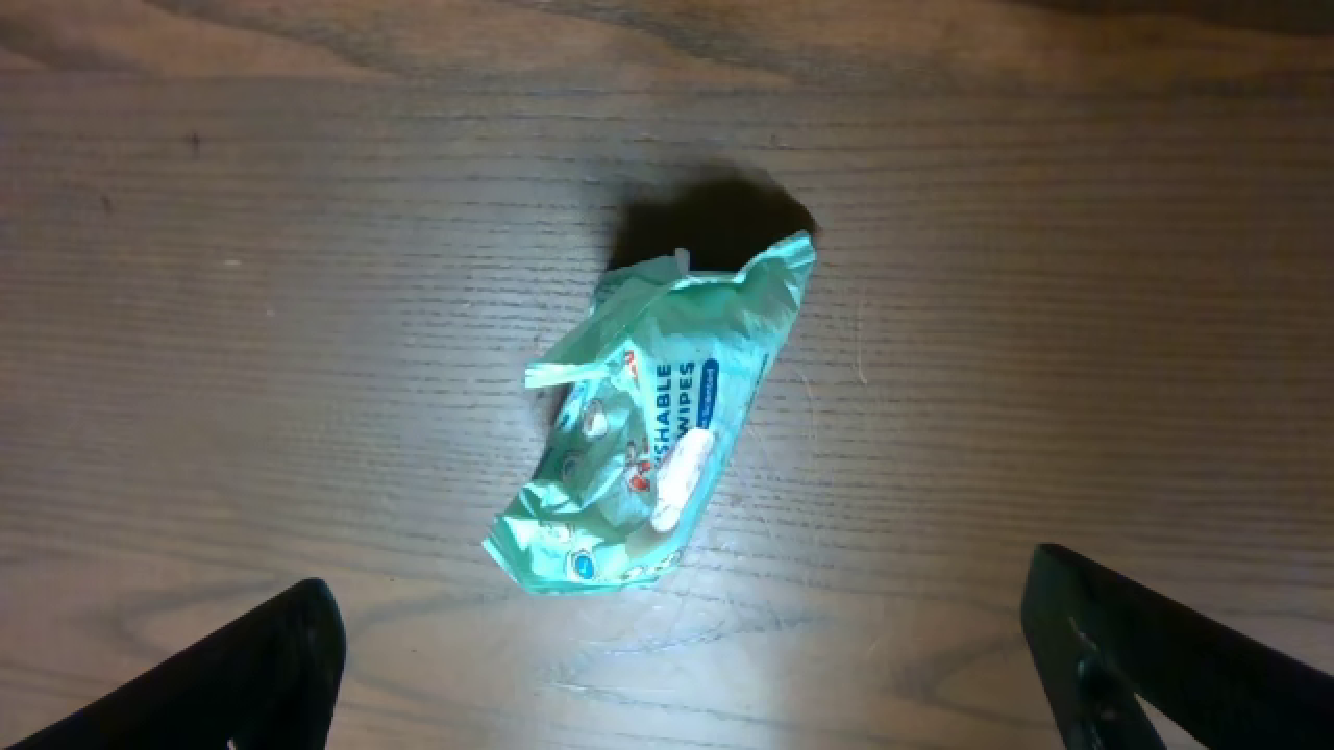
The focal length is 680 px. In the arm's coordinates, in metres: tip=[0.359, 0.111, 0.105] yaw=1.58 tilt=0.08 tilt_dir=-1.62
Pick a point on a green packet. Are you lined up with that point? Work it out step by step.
Green packet: at (670, 353)
Going straight down, the gripper lands at: (686, 398)
Gap right in the picture: about -0.004 m
Gap up in the picture: about 0.011 m
Picture right, in the arm's axes = (cos(yaw), sin(yaw)) = (cos(1.58), sin(1.58)) = (-0.009, 1.000)
Picture up, in the arm's axes = (-sin(yaw), cos(yaw)) = (-1.000, -0.009)
Move = gap right * picture right + gap up * picture up = -0.004 * (-0.009, 1.000) + 0.011 * (-1.000, -0.009) = (-0.011, -0.004) m
Goal = tip + move = (0.359, 0.111) + (-0.011, -0.004) = (0.348, 0.107) m
Length of the move = sqrt((-0.011)^2 + (-0.004)^2) = 0.012 m
Lined up (within 0.02 m)? 0.012 < 0.02, so yes
